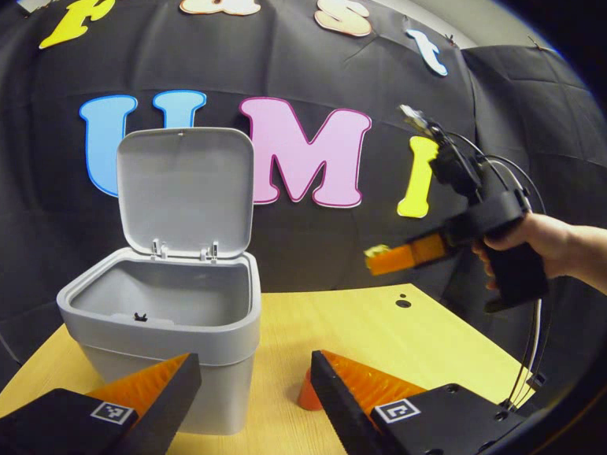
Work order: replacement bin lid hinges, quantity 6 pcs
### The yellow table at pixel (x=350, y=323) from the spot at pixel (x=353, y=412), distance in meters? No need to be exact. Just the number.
0.61

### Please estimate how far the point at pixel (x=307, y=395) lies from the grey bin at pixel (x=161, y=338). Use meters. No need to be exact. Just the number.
0.29

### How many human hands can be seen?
One hand

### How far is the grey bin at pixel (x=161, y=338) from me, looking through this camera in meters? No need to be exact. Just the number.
0.16

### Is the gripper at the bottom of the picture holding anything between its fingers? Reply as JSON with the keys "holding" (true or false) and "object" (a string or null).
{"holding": false, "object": null}

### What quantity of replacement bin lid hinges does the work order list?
6 pcs

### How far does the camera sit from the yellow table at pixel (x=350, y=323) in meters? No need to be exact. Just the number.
0.64

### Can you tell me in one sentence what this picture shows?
A gripper's orange fingers reach over a light wooden table with an open grey bin and a small reddish-orange object, while a hand holds another gripper-like device at the right in front of a black backdrop with colourful letters.

